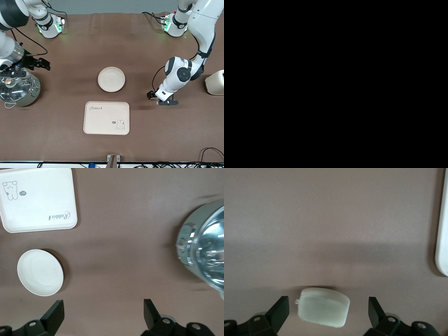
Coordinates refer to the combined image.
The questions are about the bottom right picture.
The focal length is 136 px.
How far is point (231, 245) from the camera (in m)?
0.18
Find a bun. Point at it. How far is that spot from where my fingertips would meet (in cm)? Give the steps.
Where the fingertips would meet: at (328, 304), depth ≈ 16.4 cm
Bun: at (324, 307), depth ≈ 18.0 cm
Ahead = object depth - fingertip depth = 18.0 - 16.4 = 1.6 cm
Right of the fingertips ≈ -0.6 cm
Down from the fingertips ≈ 0.9 cm
Total distance = sqrt(ahead^2 + right^2 + down^2) = sqrt(1.6^2 + (-0.6)^2 + 0.9^2) = 1.9 cm
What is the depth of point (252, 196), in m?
0.17
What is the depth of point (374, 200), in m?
0.20
